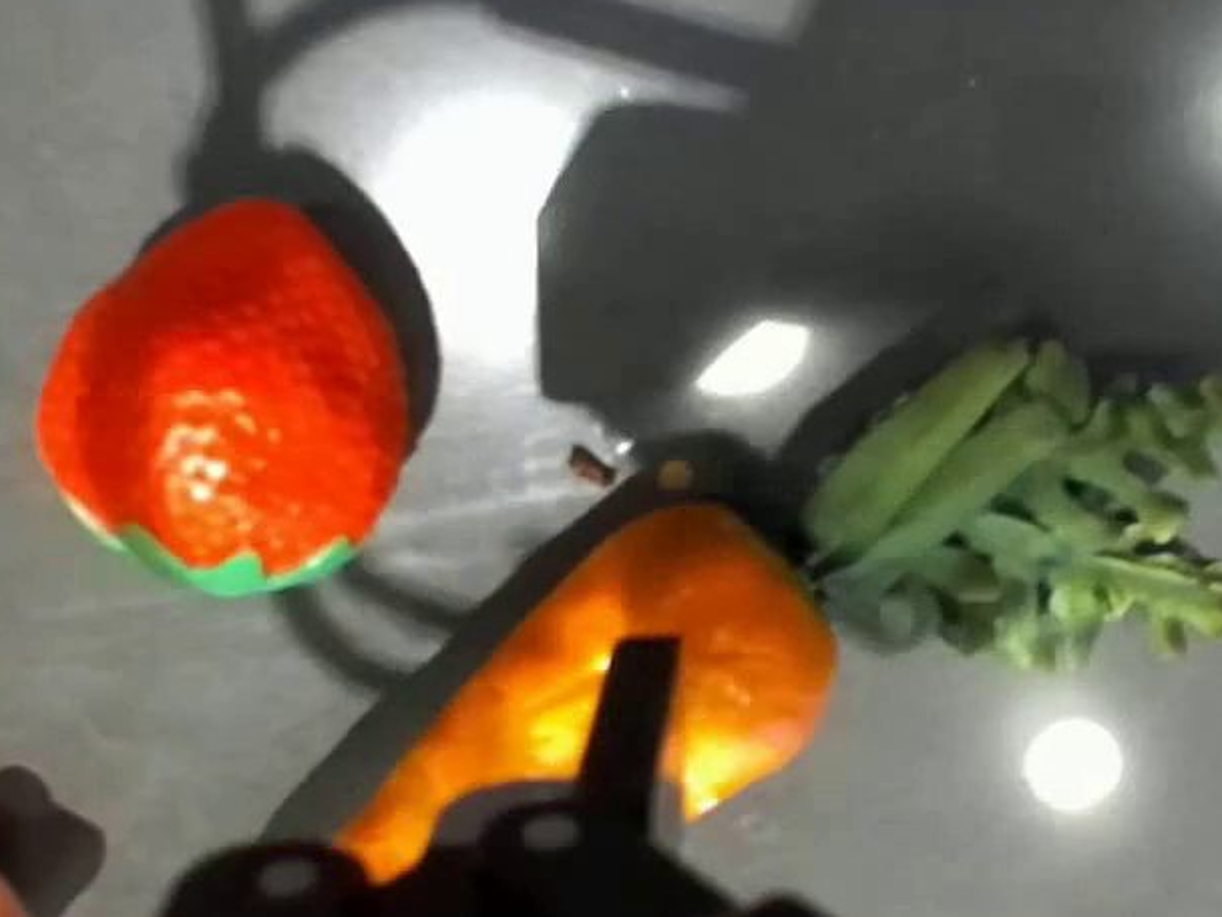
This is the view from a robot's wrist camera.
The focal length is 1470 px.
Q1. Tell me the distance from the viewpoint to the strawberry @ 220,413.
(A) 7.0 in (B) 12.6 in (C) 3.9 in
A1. A

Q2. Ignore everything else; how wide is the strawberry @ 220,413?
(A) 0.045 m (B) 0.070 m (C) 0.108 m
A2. A

